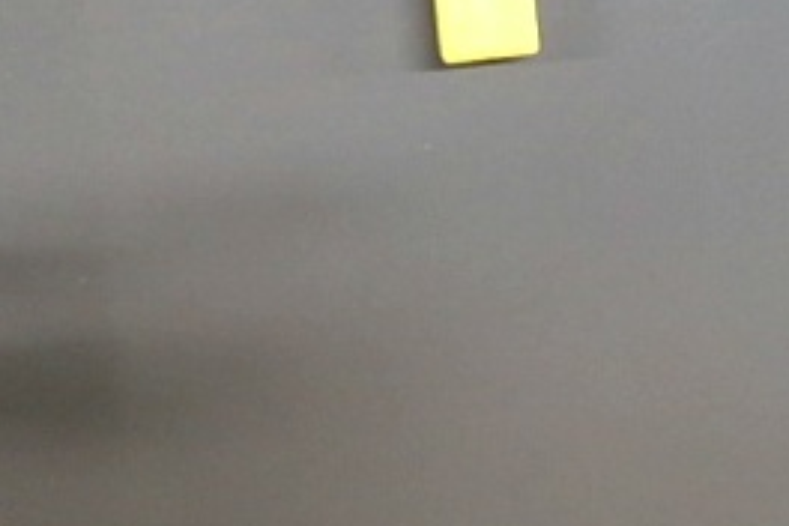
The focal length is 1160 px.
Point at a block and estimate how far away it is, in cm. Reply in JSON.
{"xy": [485, 10], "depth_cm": 59.8}
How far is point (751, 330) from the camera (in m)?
0.668
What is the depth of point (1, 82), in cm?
65.2
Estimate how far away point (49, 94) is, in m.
0.652
